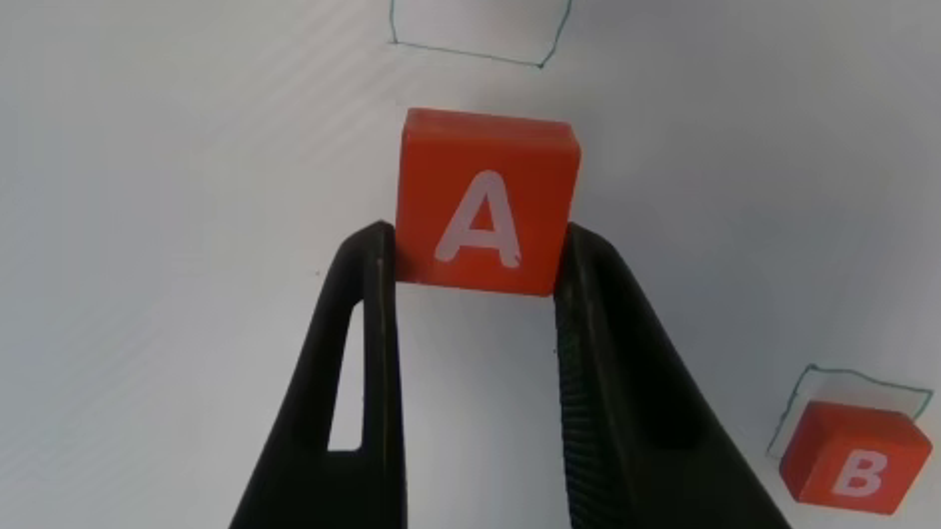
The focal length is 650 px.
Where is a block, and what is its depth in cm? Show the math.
Location: (488, 164)
Edge pixels: (477, 287), (494, 116)
Span in pixels = √((494 − 477)² + (287 − 116)²) = 172 px
True span ≈ 3.1 cm
Depth = focal length × true span / span in pixels = 650 × 3.1 / 172 = 11.7 cm
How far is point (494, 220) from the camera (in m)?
0.114
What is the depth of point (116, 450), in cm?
23.3
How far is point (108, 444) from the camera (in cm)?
23.2
